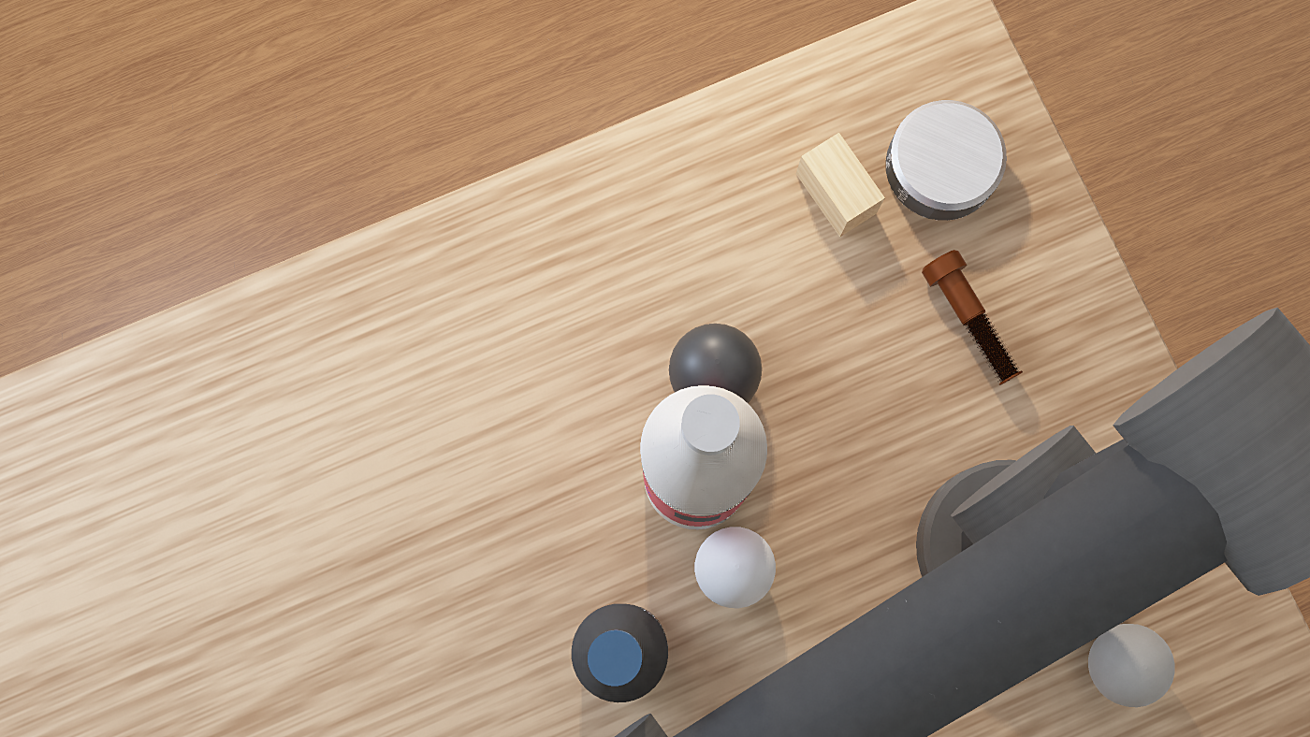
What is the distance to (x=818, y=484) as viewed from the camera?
3.296 ft

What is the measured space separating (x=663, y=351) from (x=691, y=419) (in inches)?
12.41

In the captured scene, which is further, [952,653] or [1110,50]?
[1110,50]

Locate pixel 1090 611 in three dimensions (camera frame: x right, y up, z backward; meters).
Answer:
(0.211, -0.118, -0.667)

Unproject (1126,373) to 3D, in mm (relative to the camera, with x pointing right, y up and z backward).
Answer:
(348, -4, -1018)

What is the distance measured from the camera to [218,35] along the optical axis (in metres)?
1.801

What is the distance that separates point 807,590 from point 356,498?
33.5 centimetres

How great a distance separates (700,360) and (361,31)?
1038 mm

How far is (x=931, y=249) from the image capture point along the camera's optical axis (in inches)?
40.74

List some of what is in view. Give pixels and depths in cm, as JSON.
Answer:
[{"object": "ball", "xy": [735, 567], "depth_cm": 93.8}]

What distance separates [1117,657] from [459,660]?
1.496 feet

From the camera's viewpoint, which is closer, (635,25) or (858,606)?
(858,606)

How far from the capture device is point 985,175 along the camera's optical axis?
1008mm

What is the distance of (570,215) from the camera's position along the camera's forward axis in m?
1.040

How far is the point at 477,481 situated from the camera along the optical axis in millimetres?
1006

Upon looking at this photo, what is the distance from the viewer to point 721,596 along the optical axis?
94.6 centimetres

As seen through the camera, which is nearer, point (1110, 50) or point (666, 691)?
point (666, 691)

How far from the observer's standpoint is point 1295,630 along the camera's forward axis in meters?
0.985
